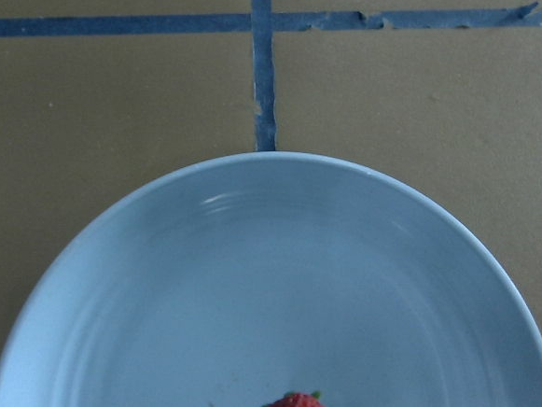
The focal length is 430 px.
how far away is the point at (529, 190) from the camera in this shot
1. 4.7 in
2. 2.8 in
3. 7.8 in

3.

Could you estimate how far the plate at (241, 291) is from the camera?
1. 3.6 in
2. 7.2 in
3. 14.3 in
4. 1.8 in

2.

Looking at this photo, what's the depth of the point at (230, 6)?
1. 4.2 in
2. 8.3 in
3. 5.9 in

2.

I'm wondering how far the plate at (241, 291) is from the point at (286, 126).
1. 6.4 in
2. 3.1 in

2.

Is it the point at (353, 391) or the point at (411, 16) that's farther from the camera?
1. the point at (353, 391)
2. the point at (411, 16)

2.

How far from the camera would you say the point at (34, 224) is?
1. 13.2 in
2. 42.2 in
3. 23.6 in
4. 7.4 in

4.

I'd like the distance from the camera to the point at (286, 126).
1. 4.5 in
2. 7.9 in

2.

